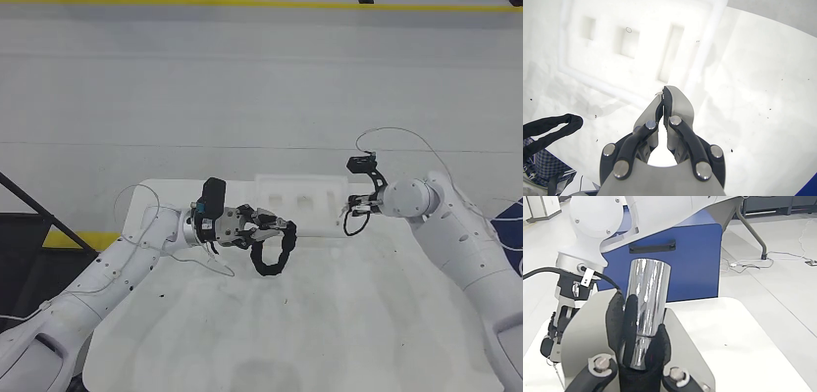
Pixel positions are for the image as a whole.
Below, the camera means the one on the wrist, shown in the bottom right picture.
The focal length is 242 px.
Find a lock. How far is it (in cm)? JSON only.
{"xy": [644, 310], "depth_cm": 12.1}
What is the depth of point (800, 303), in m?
1.80
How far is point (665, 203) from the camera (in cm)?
34.5
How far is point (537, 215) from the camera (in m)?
5.79
